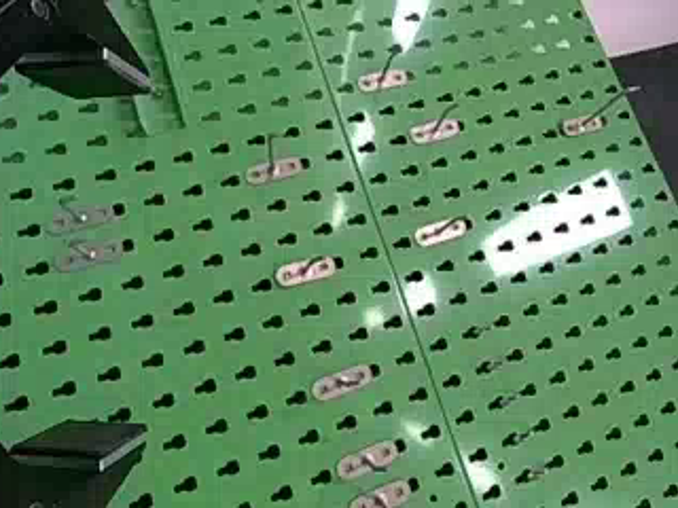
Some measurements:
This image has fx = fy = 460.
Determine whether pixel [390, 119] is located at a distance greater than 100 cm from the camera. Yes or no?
no
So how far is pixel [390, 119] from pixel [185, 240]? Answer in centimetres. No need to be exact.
32
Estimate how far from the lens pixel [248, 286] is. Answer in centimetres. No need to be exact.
56
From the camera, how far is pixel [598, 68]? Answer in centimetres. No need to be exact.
70
